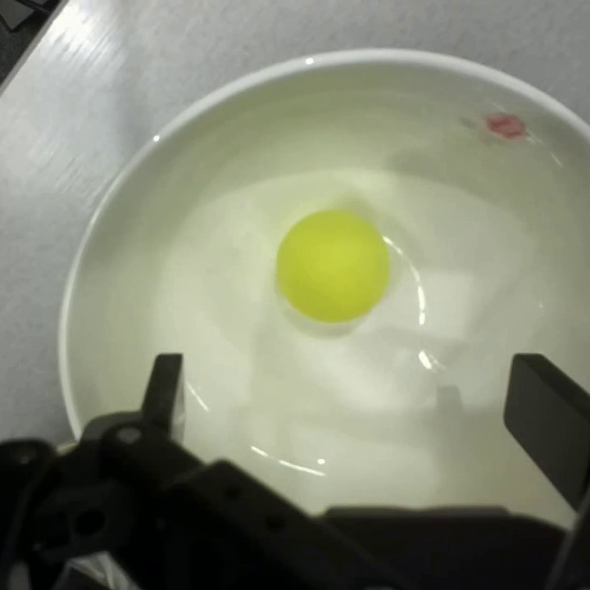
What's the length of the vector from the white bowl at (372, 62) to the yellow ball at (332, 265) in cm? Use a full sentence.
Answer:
Between the white bowl and the yellow ball, the distance is 7 centimeters.
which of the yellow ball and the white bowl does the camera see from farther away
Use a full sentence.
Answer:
Given the yellow ball and the white bowl, the farther one from the lens is the yellow ball.
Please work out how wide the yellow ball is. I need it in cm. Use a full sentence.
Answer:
A gripper closing on the yellow ball needs an opening of about 4 centimeters.
